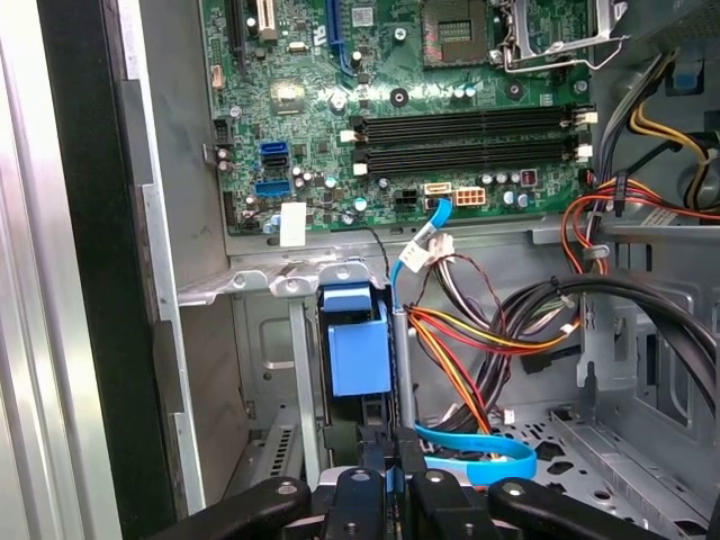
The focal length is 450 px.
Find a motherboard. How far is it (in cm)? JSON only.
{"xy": [366, 111], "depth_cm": 28.8}
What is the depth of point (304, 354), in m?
0.163
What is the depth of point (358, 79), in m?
0.283
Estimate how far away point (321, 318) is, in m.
0.162
